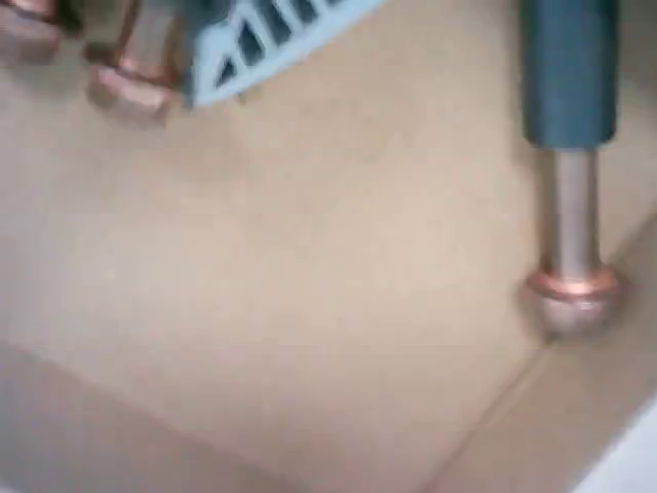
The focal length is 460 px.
Tell me how far into the scene the spot at <443, 173> sits, measured from the camera.
[A] 10.0 centimeters
[B] 16.2 centimeters
B

Now find how far the spot at <443, 173> is from the spot at <279, 304>.
[A] 7.7 centimeters
[B] 4.8 centimeters
A

40 centimeters — is the spot at <262, 359> closer than that to the camera?
[A] No
[B] Yes
B

Quick sanity check: the spot at <279, 304> more than 10 centimeters out from the camera?
[A] Yes
[B] No
A

Now find how far the spot at <273, 285> is from the spot at <262, 359>.
[A] 9.0 centimeters
[B] 5.3 centimeters
[C] 3.1 centimeters
C

What's the depth to the spot at <273, 285>?
[A] 17.5 centimeters
[B] 28.2 centimeters
A

